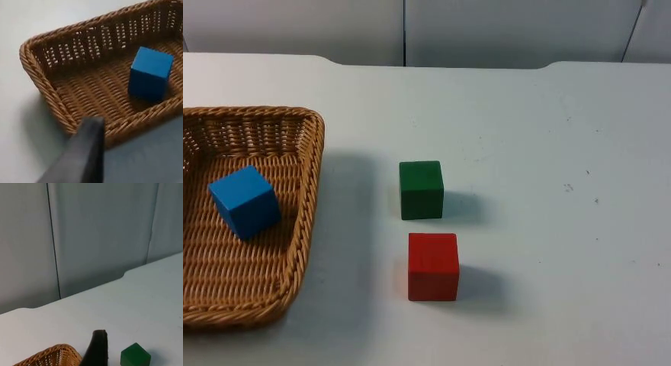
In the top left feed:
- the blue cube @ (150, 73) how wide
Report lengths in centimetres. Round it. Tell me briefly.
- 5cm wide.
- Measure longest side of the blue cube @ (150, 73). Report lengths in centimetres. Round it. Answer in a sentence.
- I'd put the blue cube @ (150, 73) at 7cm.
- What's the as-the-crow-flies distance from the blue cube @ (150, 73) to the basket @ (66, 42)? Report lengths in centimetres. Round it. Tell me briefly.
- Just about 14cm.
